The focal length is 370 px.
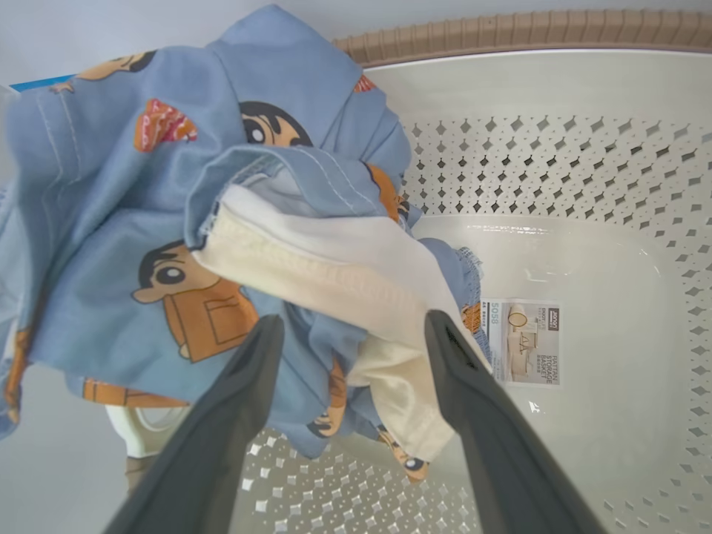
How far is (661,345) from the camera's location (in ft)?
0.71

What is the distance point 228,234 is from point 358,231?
39mm

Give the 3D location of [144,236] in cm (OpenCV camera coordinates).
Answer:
(-6.4, -0.9, 11.2)

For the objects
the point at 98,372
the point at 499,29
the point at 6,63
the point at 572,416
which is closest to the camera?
the point at 98,372

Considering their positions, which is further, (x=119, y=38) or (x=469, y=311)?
(x=469, y=311)

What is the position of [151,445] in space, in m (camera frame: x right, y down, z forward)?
(-0.075, 0.066, 0.136)

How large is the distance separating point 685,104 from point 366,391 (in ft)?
0.59

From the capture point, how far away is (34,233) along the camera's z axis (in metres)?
0.10

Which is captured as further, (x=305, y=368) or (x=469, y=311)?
(x=469, y=311)

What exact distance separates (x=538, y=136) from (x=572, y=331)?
0.414 ft

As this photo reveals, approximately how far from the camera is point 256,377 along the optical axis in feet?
0.28

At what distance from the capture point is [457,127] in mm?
181

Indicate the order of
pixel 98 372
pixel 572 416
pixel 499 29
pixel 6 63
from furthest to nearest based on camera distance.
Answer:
pixel 572 416 → pixel 6 63 → pixel 499 29 → pixel 98 372

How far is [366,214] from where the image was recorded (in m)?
0.12

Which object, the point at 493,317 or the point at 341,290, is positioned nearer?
the point at 341,290

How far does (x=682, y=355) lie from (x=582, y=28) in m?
0.19

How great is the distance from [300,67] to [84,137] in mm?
70

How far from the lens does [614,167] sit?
0.631 ft

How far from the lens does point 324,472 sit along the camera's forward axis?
0.20 meters

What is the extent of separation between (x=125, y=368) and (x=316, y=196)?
76 millimetres

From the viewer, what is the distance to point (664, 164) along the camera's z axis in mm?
178

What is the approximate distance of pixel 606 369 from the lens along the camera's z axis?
0.22 m

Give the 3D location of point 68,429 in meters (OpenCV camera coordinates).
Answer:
(-0.233, 0.132, 0.298)
